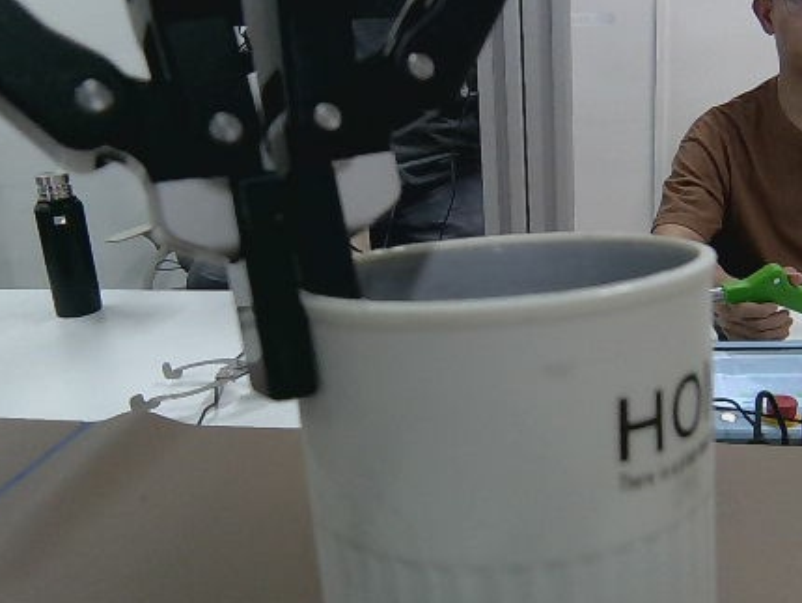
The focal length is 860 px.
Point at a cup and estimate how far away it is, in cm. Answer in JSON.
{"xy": [508, 430], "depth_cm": 18.3}
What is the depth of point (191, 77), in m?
0.168
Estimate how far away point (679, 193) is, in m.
1.435
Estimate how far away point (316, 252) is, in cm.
19.0
